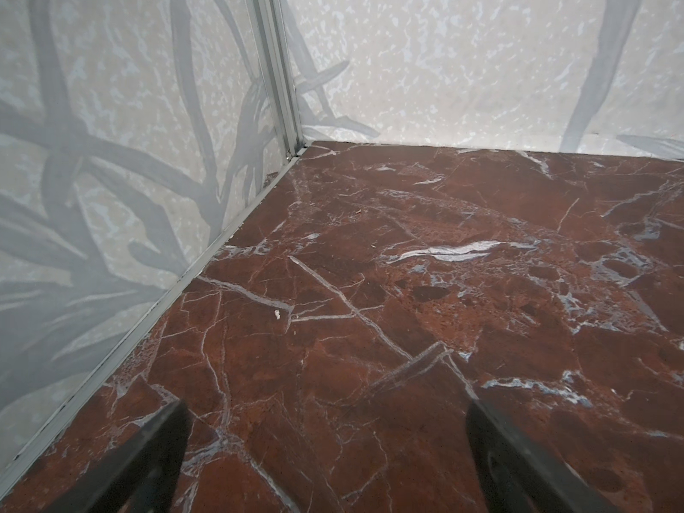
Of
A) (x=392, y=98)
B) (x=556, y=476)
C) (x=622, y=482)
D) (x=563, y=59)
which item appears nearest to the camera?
(x=556, y=476)

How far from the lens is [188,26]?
0.971 ft

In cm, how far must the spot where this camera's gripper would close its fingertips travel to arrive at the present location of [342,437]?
8.6

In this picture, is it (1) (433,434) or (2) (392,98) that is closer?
(1) (433,434)

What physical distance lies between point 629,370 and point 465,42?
0.34m

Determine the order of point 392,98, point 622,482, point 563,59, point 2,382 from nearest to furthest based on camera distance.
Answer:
1. point 622,482
2. point 2,382
3. point 563,59
4. point 392,98

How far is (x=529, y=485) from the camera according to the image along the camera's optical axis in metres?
0.07

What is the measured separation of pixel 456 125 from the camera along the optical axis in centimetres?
40.5

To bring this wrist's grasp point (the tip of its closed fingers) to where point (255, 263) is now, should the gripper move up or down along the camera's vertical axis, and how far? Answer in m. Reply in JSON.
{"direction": "up", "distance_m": 0.044}

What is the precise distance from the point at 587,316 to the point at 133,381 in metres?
0.32

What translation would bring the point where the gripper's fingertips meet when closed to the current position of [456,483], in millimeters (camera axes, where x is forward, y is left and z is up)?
(54, -63, -56)

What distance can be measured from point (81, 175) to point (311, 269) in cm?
20.8

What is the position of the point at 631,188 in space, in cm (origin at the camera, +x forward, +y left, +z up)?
(29.3, -27.8, 6.2)

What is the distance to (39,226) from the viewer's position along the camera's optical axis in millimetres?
211

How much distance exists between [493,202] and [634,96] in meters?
0.20

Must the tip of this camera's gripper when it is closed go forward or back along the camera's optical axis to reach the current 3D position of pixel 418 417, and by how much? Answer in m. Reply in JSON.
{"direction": "forward", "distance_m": 0.076}

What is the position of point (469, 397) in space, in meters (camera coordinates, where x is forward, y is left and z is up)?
(0.176, -0.075, -0.078)

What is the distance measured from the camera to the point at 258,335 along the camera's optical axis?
0.22 metres

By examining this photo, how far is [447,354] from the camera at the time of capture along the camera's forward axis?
0.640 feet

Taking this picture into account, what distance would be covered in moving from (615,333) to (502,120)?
0.932ft

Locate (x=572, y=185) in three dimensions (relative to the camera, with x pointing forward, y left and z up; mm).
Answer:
(305, -233, 67)

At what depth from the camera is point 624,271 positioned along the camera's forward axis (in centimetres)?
22.7

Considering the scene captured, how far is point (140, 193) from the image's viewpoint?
0.28 m

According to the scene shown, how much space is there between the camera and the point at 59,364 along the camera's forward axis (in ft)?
0.78

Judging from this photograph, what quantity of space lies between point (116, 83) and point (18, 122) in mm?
81

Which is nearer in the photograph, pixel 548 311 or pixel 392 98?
pixel 548 311
